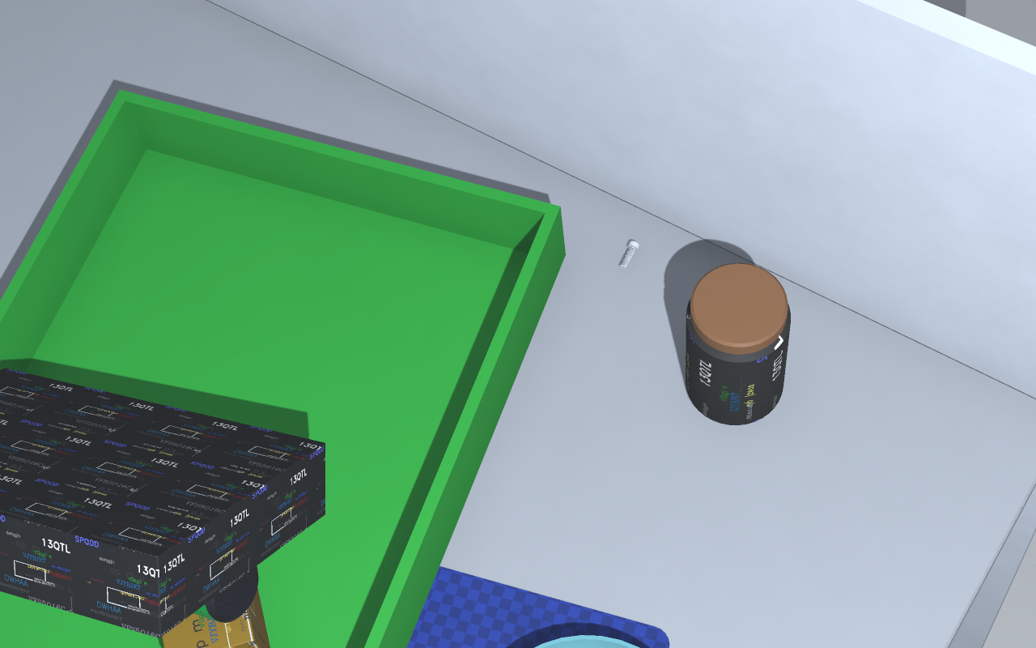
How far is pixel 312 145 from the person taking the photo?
4.847 ft

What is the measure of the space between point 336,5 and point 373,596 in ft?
1.683

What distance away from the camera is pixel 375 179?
1.478 metres

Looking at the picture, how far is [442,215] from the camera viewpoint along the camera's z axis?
1.490 metres

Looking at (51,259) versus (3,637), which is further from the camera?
(51,259)

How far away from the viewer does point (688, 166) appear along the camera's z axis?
1.415m

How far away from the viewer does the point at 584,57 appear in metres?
1.373

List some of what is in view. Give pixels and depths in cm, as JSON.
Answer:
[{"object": "box", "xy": [140, 501], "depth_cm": 117.4}, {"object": "jar", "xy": [736, 343], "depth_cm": 129.3}]

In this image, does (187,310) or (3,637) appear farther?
(187,310)

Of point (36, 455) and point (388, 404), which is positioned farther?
point (388, 404)

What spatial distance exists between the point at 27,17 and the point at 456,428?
0.641m

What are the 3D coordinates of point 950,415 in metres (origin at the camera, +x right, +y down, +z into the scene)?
(0.339, 0.071, 1.396)

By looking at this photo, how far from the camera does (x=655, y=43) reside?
51.28 inches

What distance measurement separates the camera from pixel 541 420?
1.422 meters

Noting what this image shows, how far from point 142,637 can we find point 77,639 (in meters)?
0.050

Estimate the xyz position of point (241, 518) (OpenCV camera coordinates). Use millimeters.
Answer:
(-184, 129, 1185)

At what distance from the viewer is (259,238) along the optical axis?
4.996ft

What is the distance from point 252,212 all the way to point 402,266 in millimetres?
146
